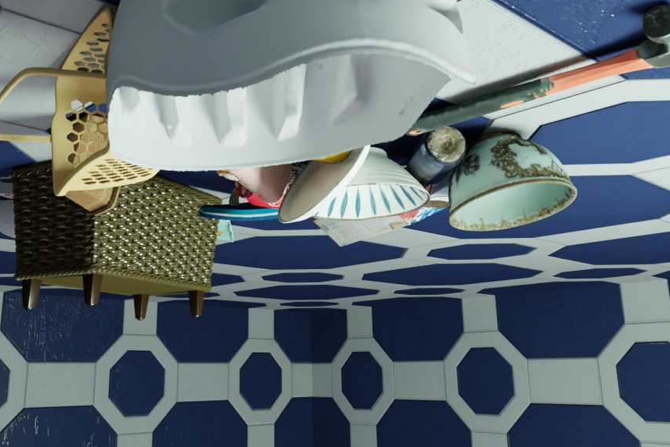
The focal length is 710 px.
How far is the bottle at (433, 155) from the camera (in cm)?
94.1
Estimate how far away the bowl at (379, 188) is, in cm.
95.7
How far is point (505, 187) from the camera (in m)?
0.88
